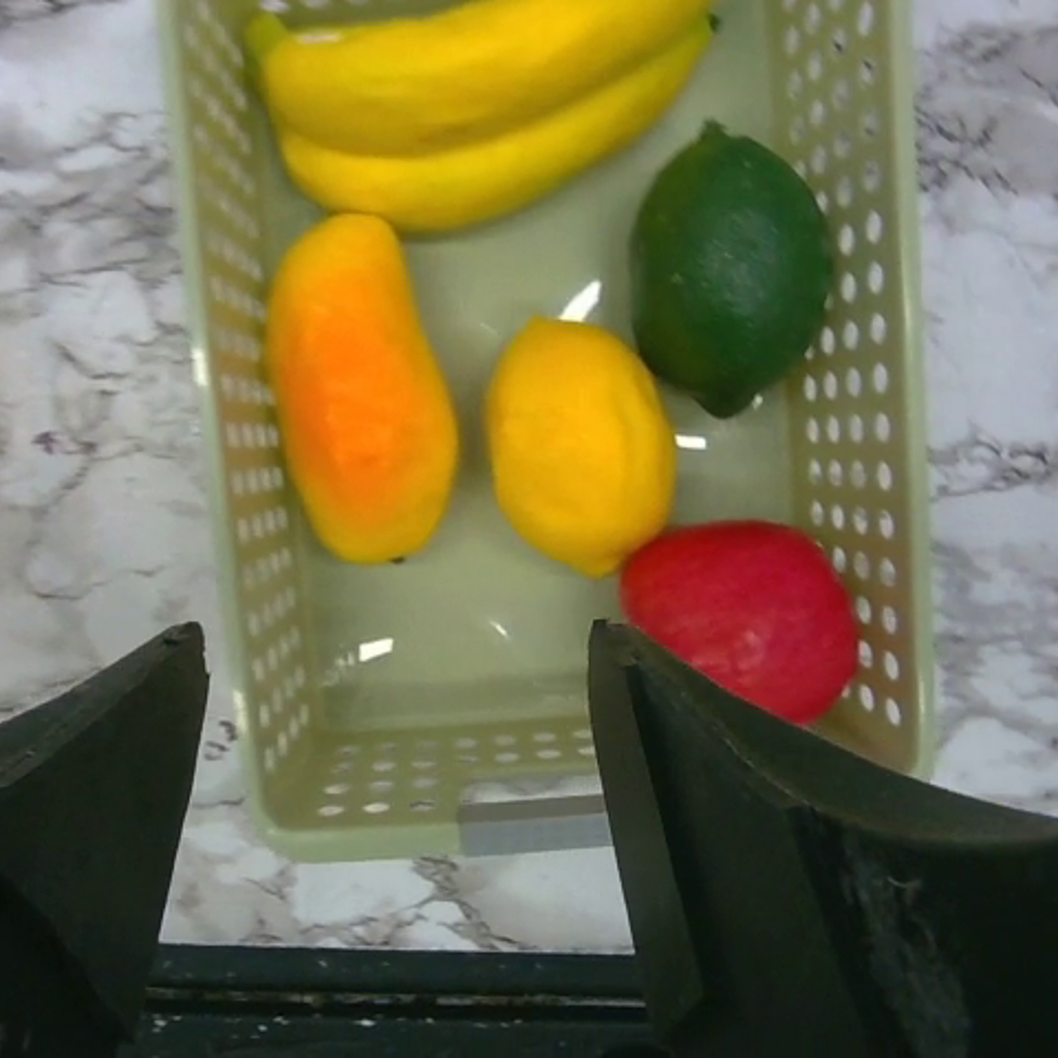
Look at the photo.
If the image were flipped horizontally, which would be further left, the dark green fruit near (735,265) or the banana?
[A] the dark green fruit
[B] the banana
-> [A] the dark green fruit
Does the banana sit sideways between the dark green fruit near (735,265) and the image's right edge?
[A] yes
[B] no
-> [B] no
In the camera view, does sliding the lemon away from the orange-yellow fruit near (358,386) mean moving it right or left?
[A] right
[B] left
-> [A] right
